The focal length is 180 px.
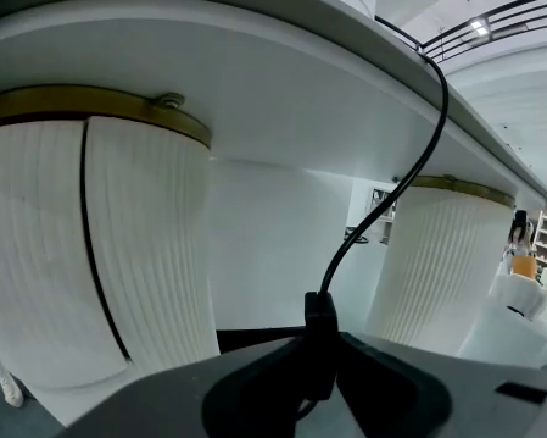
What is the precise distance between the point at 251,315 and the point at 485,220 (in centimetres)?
78.0

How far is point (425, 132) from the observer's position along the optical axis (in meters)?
0.127

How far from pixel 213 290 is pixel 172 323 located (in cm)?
47.8

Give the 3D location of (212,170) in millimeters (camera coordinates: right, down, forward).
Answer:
(-191, -153, 583)

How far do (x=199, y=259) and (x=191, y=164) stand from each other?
140 millimetres

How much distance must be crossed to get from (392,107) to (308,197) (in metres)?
0.516

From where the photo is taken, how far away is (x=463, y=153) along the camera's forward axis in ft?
0.418

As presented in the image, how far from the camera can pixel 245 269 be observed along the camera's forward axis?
649mm

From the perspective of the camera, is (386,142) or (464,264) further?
(464,264)

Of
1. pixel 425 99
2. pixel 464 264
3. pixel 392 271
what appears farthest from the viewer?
pixel 392 271

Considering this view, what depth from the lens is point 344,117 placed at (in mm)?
158

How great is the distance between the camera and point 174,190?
0.670 ft

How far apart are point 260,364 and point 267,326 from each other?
74.9 cm

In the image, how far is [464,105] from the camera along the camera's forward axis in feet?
0.283

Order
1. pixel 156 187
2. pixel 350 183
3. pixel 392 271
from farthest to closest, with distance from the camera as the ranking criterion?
pixel 350 183 > pixel 392 271 > pixel 156 187

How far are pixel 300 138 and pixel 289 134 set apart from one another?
0.068 ft

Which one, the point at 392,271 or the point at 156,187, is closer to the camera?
the point at 156,187

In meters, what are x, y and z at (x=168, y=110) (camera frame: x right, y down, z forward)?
(-0.105, -0.106, 0.166)

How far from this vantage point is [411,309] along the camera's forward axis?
0.937ft

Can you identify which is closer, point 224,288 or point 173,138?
point 173,138

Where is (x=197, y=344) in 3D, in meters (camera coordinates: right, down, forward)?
(-0.131, 0.195, 0.256)

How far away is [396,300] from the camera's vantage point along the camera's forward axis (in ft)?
1.052

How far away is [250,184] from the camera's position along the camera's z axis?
0.601 m
